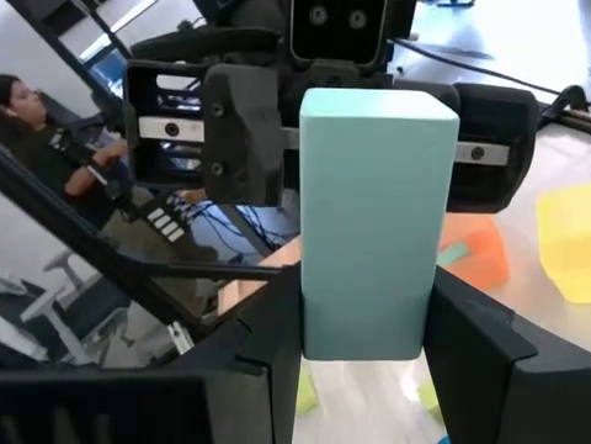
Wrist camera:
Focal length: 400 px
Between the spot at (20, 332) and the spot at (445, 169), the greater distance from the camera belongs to the spot at (20, 332).
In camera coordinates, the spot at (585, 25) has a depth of 2.42 metres.
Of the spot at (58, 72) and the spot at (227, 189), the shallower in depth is the spot at (227, 189).
